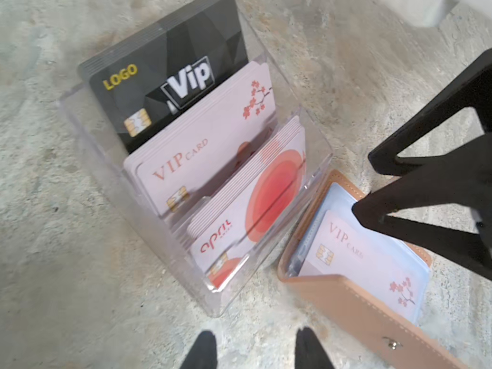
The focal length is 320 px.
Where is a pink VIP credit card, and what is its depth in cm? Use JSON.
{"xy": [183, 163], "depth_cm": 14.9}
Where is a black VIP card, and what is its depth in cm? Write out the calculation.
Position in the image: (164, 66)
Edge pixels: (103, 110), (239, 23)
Span in pixels = √((239 - 103)² + (110 - 23)²) = 161 px
Real span ≈ 7.9 cm
Depth = focal length × real span / span in pixels = 320 × 7.9 / 161 = 15.7 cm
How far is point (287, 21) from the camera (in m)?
0.261
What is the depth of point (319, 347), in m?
0.085
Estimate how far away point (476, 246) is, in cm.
14.2
